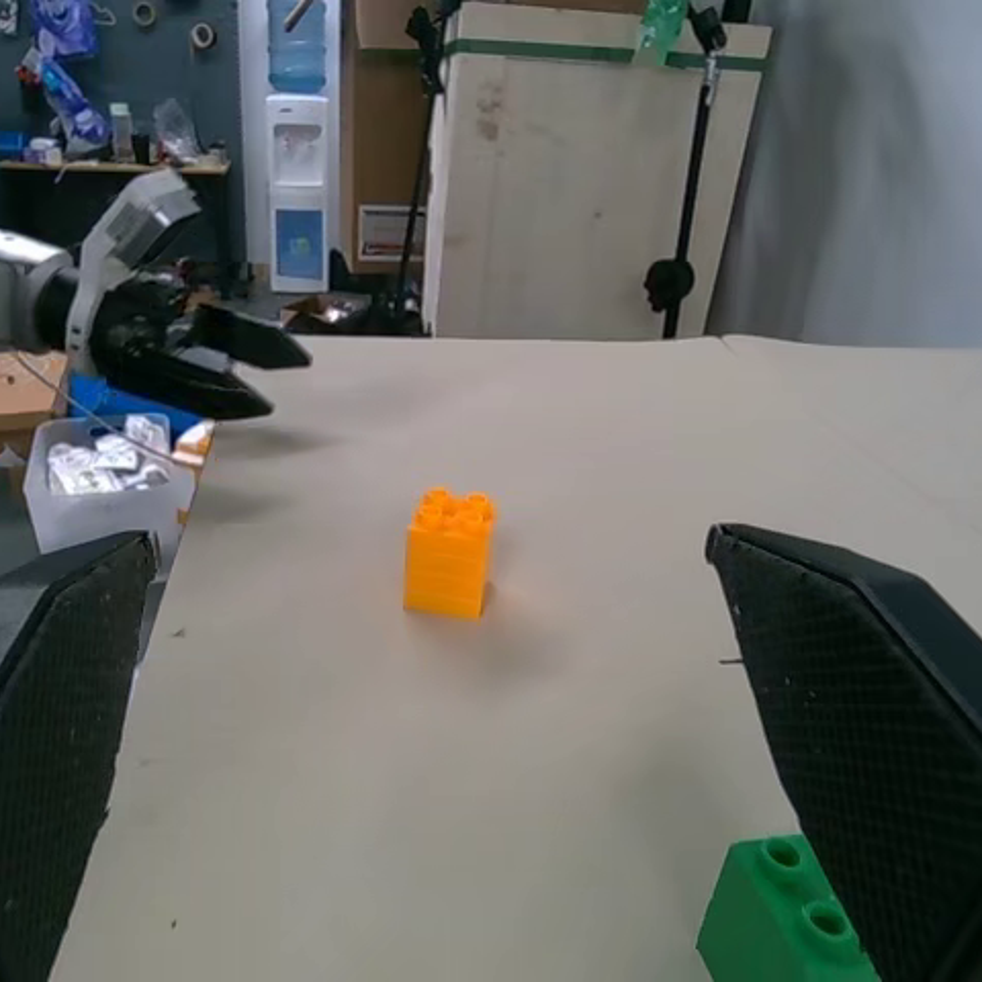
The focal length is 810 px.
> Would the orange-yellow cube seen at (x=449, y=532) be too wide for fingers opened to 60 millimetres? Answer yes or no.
no
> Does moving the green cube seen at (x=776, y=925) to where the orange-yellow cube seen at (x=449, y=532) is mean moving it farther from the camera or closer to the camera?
farther
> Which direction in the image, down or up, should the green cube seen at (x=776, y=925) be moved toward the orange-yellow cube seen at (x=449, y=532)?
up
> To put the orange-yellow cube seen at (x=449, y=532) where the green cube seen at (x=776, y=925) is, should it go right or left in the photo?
right
